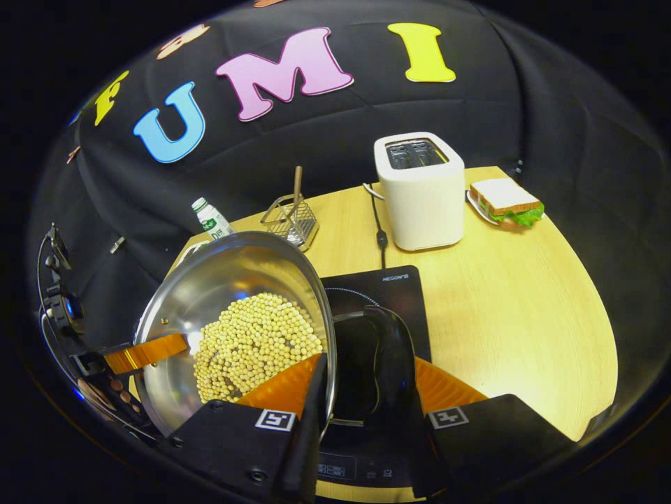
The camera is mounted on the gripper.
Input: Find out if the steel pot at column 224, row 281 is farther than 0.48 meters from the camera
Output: No
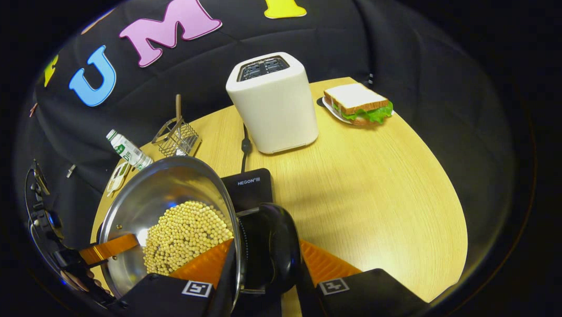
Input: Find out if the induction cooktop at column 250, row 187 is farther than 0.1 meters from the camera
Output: Yes
